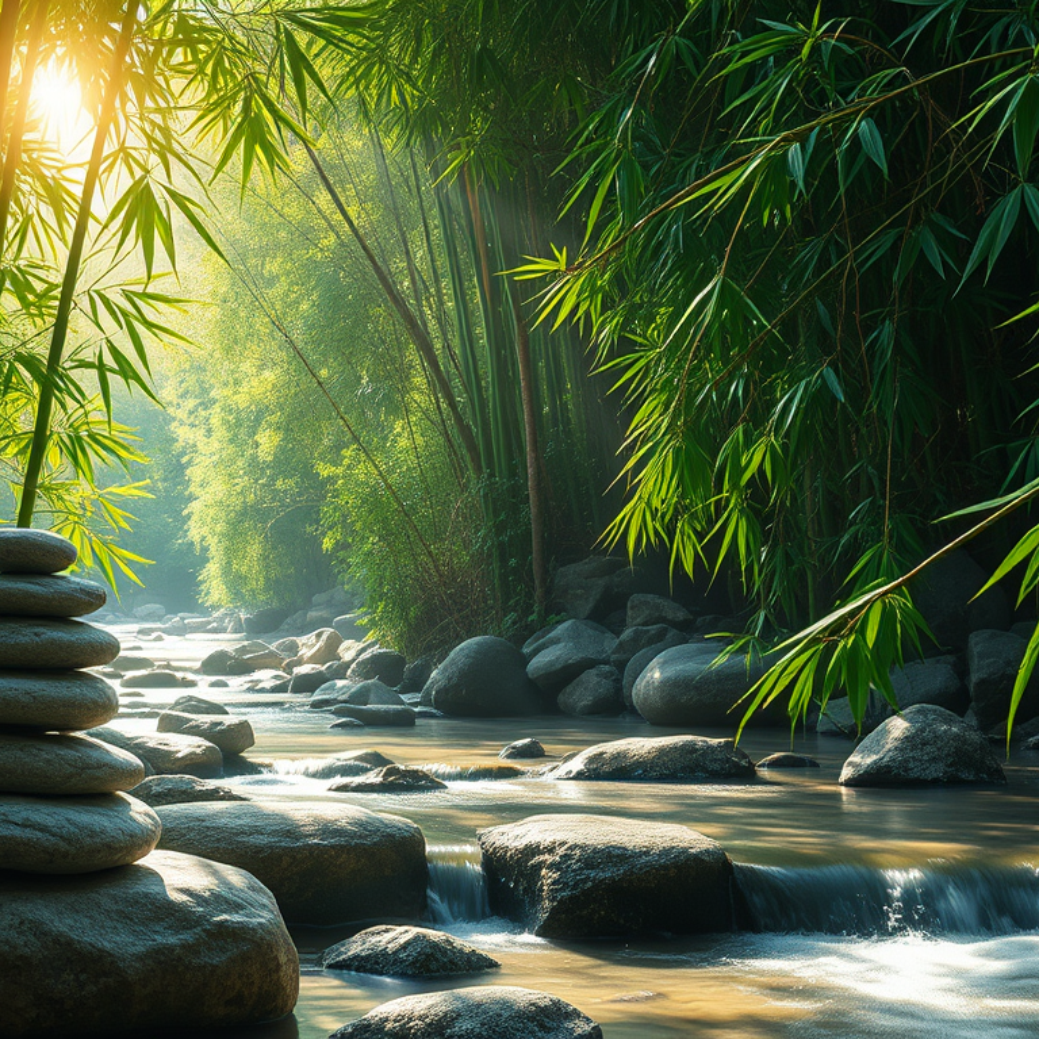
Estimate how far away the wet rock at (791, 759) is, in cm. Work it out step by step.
Edges: (755, 765), (819, 763)
Physical size ≈ 31.1 cm
Size in pixels = sqrt((819 - 755)^2 + (765 - 763)^2) = 64 px
Focal length ≈ 1230 px
Depth = focal length * physical size / size in pixels = 1230 * 31.1 / 64 = 597.7 cm
